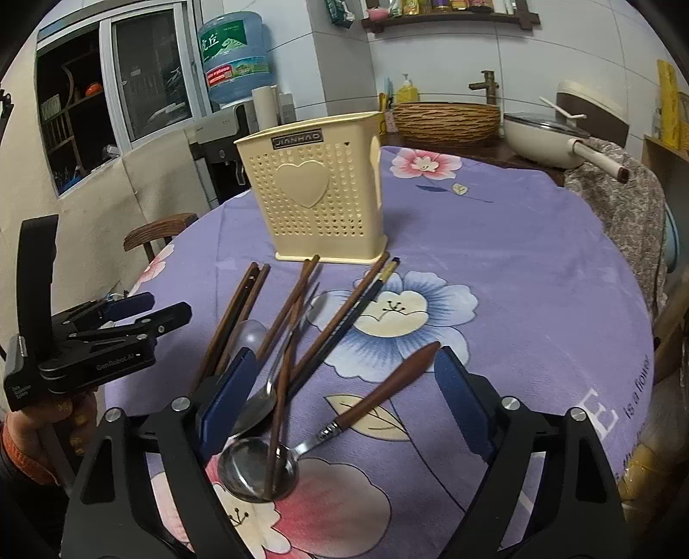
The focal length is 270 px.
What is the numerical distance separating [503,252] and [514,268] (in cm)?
3.1

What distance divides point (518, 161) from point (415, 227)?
516 mm

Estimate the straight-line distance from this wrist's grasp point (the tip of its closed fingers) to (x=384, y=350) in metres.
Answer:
0.075

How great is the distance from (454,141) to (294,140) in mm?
652

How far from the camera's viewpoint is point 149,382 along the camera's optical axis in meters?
0.192

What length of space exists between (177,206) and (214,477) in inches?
43.31

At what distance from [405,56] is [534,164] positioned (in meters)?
0.774

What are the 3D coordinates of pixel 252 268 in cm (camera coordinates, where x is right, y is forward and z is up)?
(-11.2, 31.0, 1.1)

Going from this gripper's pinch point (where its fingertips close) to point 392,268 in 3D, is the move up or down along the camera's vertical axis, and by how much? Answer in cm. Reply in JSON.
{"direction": "up", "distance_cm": 4.5}

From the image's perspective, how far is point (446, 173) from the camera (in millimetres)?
485

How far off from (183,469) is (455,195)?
45.9 cm

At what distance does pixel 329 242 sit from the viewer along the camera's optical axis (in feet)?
0.941

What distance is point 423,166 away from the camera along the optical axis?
526 millimetres

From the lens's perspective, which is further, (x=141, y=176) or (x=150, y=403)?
(x=141, y=176)

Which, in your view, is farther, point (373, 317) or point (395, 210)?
point (395, 210)

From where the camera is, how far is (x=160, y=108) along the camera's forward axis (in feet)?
2.507

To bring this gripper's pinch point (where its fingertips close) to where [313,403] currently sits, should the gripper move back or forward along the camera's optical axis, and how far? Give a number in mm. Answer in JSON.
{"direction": "forward", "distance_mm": 40}

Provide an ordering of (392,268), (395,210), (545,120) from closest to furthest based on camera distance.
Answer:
(392,268)
(395,210)
(545,120)

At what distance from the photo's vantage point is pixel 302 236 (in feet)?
0.963

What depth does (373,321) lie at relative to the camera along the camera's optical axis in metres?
0.222

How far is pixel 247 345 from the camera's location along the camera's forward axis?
0.208m

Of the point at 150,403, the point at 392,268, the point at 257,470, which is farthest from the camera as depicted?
the point at 392,268

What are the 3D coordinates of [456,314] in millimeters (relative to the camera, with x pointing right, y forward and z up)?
(94, 208, -31)

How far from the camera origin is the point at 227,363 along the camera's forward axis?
8.14 inches

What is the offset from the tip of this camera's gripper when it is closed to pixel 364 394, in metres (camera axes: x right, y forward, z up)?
(0.012, 0.040, -0.044)

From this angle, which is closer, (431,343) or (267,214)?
(431,343)

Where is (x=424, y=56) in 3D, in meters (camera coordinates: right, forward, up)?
(0.347, 0.805, 0.953)
